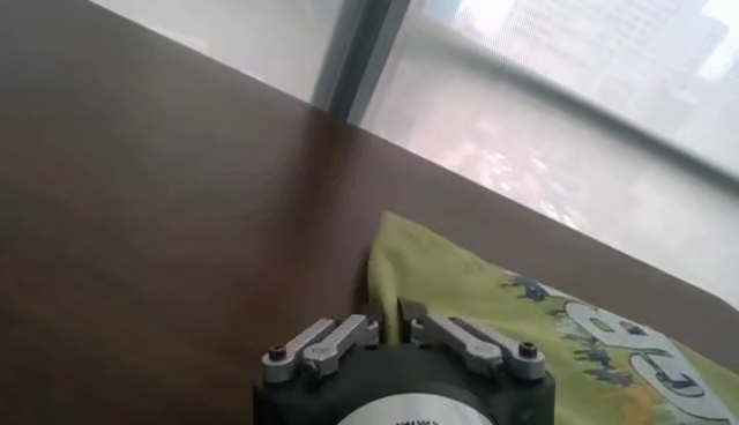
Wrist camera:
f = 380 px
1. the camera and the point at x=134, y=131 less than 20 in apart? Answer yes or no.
yes
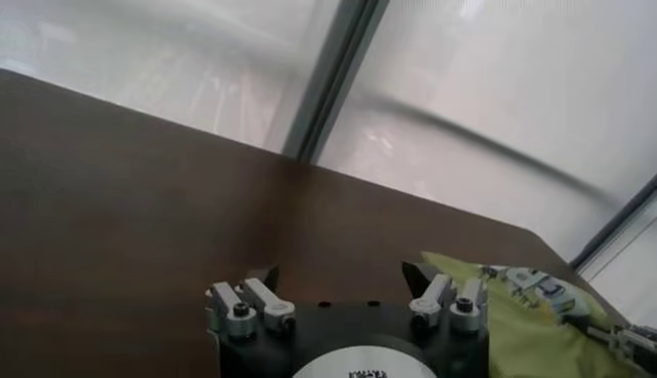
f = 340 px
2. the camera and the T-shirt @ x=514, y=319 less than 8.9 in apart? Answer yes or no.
no
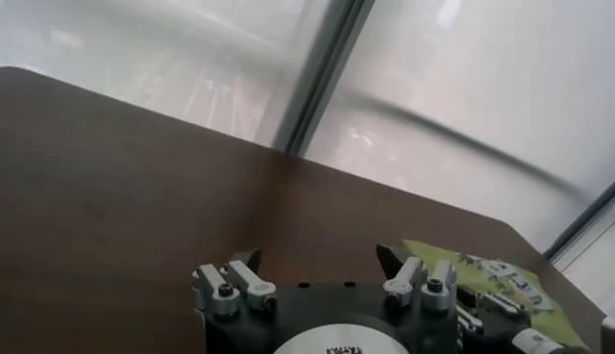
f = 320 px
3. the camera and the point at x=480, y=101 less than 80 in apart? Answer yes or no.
yes
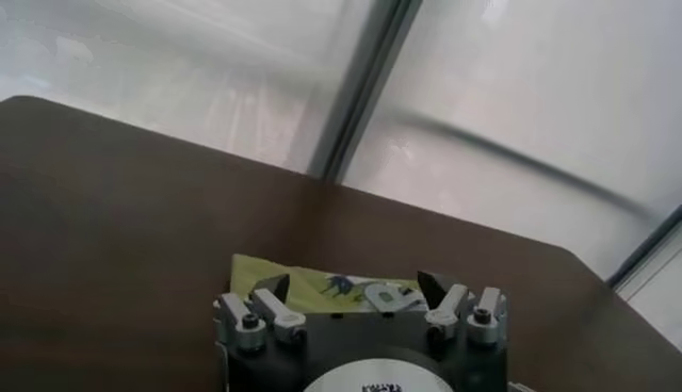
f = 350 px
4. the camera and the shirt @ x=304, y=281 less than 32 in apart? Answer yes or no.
yes
